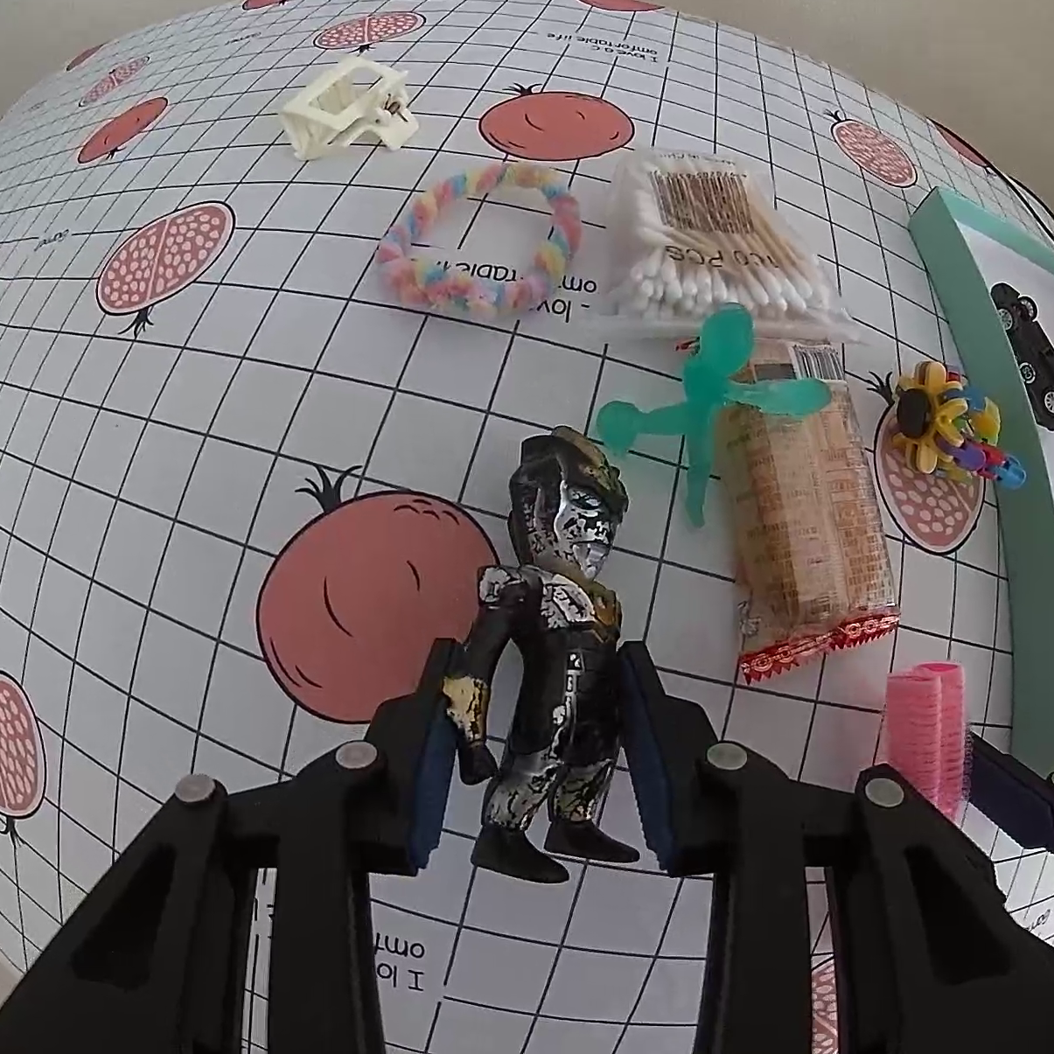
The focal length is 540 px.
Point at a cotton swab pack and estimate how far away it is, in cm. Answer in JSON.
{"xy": [700, 231], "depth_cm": 14.7}
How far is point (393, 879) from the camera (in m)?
0.120
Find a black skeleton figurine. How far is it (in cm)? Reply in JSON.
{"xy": [548, 606], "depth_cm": 10.9}
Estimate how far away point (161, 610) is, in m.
0.134
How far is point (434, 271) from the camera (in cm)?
14.6
